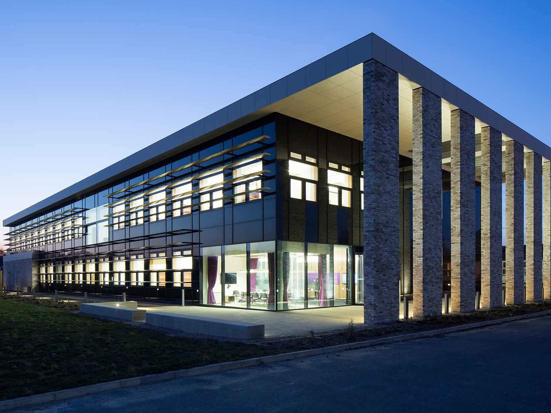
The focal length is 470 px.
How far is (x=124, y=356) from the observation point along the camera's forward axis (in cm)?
1079

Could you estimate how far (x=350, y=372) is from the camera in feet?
30.9

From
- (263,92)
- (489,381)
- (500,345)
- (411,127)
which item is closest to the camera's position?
(489,381)

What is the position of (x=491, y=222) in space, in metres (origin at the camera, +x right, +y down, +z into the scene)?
(11.83, 0.85, 25.49)

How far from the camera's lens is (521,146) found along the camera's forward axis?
29.1 m

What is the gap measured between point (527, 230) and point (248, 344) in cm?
2598

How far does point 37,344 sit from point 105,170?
27744 millimetres

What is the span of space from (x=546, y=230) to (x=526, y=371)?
93.1ft

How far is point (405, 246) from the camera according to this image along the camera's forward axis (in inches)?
1211

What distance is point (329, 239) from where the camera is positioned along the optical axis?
83.5 feet

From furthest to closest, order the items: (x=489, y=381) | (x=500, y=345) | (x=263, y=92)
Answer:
(x=263, y=92) → (x=500, y=345) → (x=489, y=381)

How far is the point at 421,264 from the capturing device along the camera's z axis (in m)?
19.8

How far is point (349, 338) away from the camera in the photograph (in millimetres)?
13388

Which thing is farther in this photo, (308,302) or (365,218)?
(308,302)

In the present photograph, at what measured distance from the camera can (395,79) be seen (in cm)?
1932

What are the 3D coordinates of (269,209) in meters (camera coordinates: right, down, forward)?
(-0.28, 0.16, 23.38)

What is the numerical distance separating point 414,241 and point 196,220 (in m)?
14.0

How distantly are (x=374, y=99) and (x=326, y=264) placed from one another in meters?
10.2

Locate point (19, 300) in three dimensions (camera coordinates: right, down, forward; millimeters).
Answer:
(-18849, 6949, 34413)

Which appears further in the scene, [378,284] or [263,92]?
[263,92]

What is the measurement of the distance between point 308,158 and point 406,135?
702 cm

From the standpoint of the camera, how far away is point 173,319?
55.0ft

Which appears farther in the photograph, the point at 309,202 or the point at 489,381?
the point at 309,202
